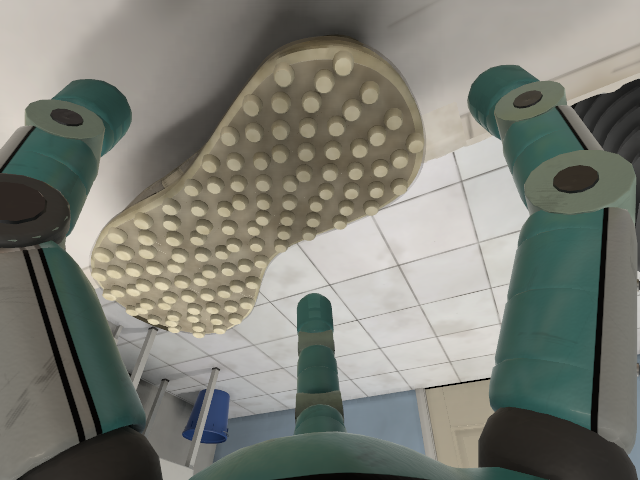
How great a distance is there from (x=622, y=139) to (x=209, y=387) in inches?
82.19

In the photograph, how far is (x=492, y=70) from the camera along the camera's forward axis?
0.107m

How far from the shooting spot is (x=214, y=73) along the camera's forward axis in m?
0.190

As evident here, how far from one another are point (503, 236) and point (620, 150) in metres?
0.752

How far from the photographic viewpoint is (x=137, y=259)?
0.626 feet

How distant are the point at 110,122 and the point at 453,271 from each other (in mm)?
1445

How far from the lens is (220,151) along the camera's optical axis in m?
0.141

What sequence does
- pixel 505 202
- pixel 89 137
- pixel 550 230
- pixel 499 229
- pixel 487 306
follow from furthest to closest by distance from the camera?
pixel 487 306
pixel 499 229
pixel 505 202
pixel 89 137
pixel 550 230

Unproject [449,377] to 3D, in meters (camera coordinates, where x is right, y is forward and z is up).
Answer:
(0.773, 2.096, -0.820)

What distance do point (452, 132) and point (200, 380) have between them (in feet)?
7.875

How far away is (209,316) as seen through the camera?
0.759 ft

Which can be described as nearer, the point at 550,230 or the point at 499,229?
the point at 550,230

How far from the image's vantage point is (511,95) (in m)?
0.096

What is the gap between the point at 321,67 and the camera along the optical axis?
0.117 meters

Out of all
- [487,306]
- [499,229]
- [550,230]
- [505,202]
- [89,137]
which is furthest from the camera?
[487,306]

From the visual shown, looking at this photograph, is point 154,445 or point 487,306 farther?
point 154,445

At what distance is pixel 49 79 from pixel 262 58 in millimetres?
121

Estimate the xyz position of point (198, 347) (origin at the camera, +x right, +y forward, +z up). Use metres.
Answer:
(-0.667, 1.928, -0.590)

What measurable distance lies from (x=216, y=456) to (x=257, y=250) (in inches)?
116.83

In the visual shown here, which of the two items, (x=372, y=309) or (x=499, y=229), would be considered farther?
(x=372, y=309)

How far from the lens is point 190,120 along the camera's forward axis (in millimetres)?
210

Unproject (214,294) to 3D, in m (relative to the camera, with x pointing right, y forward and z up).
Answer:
(-0.063, 0.209, -0.032)

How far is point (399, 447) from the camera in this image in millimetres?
35
